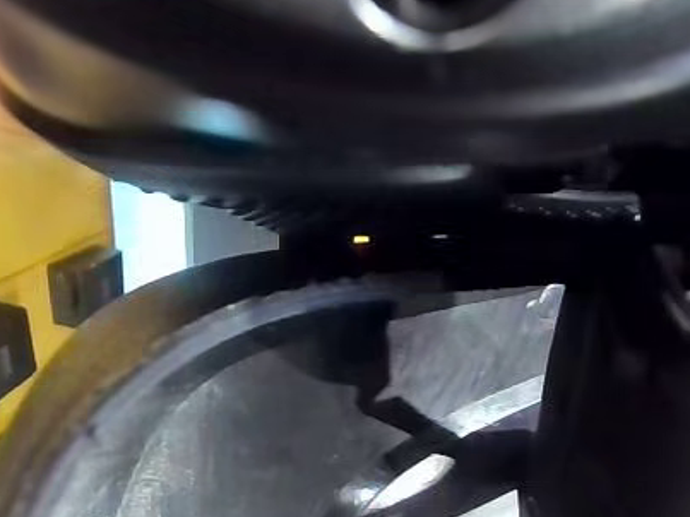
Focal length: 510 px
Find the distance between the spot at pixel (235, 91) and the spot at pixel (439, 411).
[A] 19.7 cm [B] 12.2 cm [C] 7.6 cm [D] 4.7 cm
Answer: C
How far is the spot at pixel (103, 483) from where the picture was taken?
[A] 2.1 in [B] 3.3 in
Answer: B
